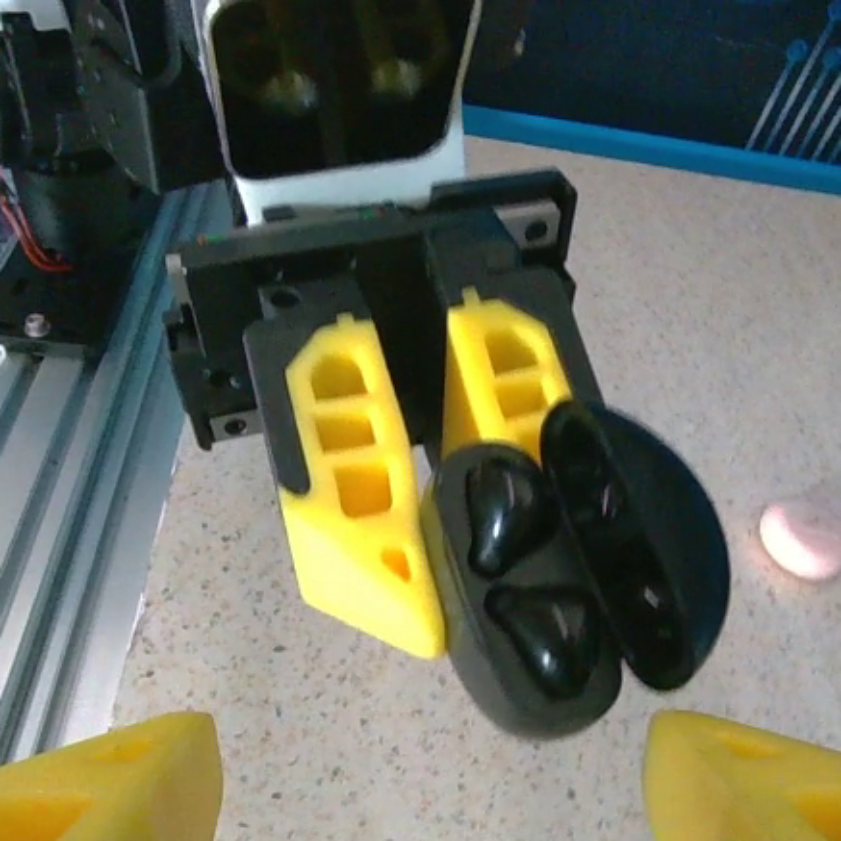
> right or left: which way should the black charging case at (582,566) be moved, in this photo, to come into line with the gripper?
Left.
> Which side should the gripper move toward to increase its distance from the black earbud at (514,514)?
Left.
